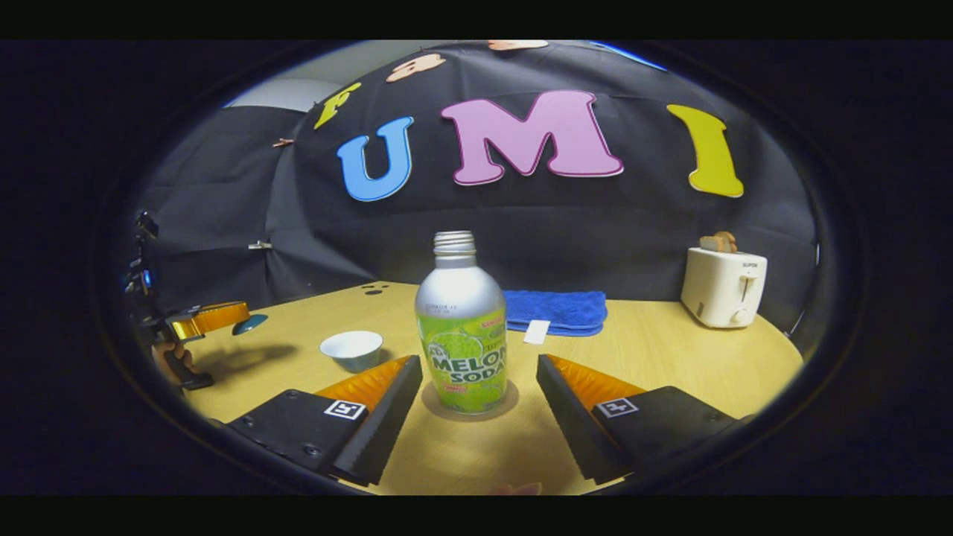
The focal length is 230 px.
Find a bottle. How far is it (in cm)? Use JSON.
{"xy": [461, 304], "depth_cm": 13.1}
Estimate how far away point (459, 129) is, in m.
0.372
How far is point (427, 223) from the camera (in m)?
0.529
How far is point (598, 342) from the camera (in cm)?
28.6
